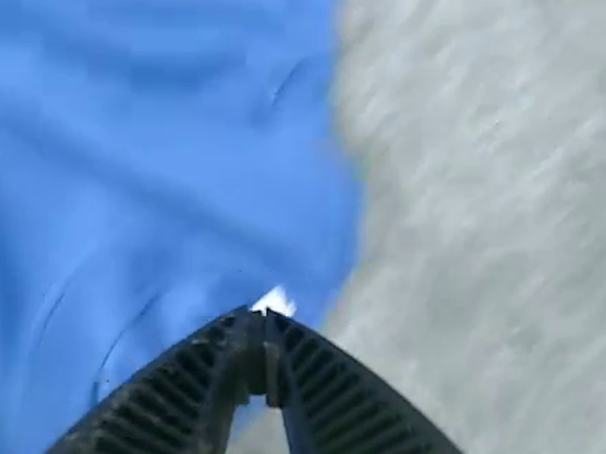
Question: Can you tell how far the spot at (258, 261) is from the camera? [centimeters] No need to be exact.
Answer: The spot at (258, 261) sits about 20 centimeters away.

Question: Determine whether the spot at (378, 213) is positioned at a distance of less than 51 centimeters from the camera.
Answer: Yes

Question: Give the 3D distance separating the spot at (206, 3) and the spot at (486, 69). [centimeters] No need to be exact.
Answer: About 9 centimeters apart.

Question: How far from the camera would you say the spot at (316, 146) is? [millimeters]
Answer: Close to 196 millimeters.

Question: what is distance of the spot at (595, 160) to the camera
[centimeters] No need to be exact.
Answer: Its depth is about 21 centimeters.

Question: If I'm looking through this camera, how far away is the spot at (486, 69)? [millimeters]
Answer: Close to 197 millimeters.

